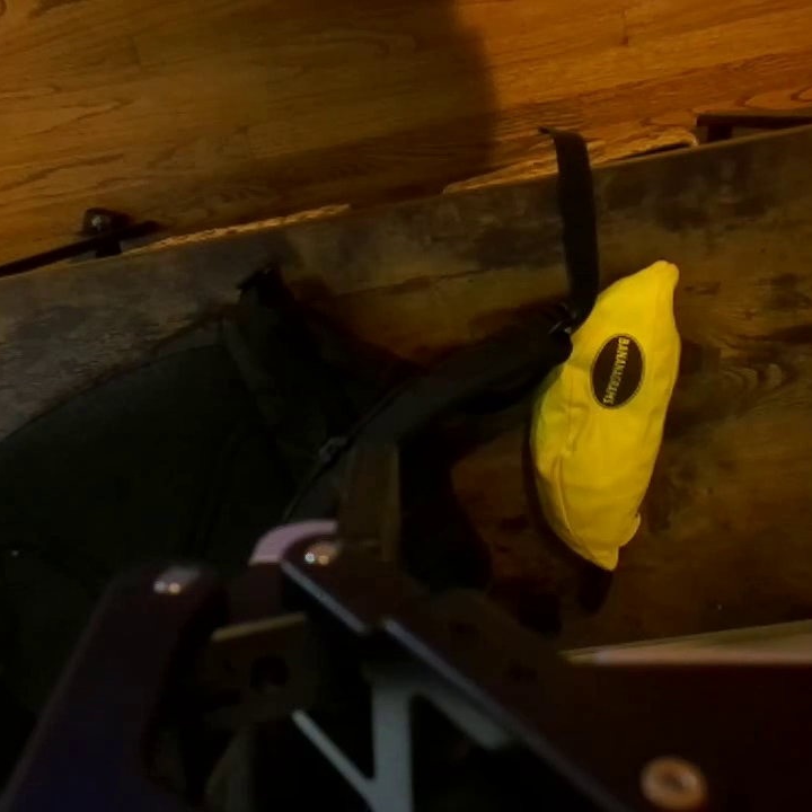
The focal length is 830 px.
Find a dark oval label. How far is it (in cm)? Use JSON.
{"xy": [618, 364], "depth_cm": 51.3}
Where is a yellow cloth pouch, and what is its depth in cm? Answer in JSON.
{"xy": [598, 418], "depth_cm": 52.3}
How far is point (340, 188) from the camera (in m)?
1.309
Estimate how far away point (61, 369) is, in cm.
57.9
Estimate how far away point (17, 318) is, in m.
0.570
